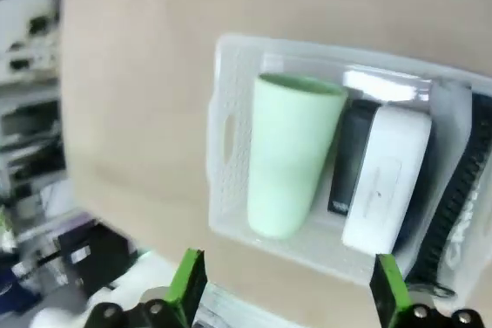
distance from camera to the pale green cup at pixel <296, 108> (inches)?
Maybe 10.3 inches.
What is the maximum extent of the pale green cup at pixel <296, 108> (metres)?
It's 0.166 metres long.
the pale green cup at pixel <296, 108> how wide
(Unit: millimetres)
Best guess: 71 millimetres.
